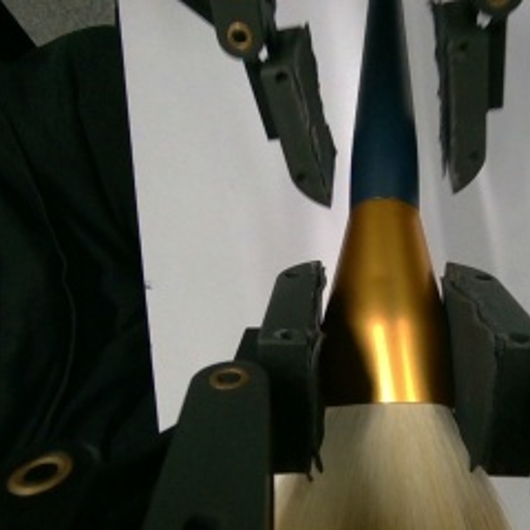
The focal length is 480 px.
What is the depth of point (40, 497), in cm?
5.0
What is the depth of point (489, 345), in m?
0.071
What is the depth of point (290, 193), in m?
0.211
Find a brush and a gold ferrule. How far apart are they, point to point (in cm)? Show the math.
Brush: pixel (396, 482), depth ≈ 6.6 cm
Gold ferrule: pixel (385, 358), depth ≈ 7.8 cm
Offset in the image plane ≈ 1.5 cm
Depth offset = 7.8 - 6.6 = 1.2 cm
Straight-line distance = √(offset in the image plane² + depth offset²) = √(1.5² + 1.2²) = 1.9 cm
